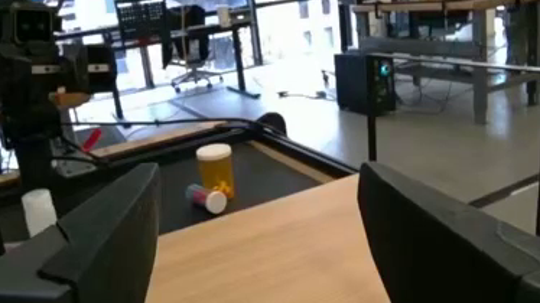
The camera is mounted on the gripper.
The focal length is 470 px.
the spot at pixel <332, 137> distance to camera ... 2.875 meters.
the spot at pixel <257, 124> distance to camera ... 0.967 meters.
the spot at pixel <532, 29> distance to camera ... 3.068 meters.
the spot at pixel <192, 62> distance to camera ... 3.640 meters.
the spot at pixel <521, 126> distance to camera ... 2.908 meters.
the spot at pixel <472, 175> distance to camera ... 2.346 meters.
